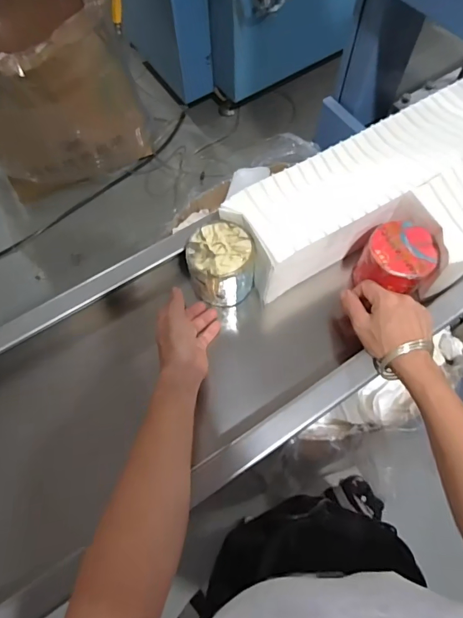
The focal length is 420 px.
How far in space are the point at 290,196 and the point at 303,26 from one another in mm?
1385

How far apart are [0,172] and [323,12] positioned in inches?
55.91

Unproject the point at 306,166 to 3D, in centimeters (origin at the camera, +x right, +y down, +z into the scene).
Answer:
(10.2, -19.4, 55.6)

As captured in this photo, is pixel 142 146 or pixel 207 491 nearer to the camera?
pixel 207 491

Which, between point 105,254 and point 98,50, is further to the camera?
point 105,254

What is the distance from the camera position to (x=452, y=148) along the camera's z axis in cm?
56.6

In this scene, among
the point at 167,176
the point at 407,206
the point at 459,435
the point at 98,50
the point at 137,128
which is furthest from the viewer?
the point at 167,176

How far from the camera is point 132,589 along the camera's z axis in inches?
15.17

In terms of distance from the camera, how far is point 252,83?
1.676m

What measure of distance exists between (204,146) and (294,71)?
1.603 ft

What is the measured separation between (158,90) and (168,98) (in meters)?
0.082

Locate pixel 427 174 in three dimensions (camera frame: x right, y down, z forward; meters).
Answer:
(0.260, -0.180, 0.551)

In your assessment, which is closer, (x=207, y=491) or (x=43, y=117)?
(x=207, y=491)

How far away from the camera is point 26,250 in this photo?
162.9 cm

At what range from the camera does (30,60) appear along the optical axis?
1156 millimetres

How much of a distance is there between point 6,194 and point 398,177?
1669 mm

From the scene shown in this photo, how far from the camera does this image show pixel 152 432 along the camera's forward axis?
44.8 cm

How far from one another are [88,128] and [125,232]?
0.414m

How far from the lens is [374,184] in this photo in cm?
54.4

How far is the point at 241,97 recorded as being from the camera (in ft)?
5.655

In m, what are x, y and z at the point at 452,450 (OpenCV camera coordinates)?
(0.208, 0.130, 0.422)

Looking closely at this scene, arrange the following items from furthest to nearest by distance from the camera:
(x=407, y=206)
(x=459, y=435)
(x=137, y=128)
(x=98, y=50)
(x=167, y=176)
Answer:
(x=167, y=176) → (x=137, y=128) → (x=98, y=50) → (x=407, y=206) → (x=459, y=435)

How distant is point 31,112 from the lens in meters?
1.386
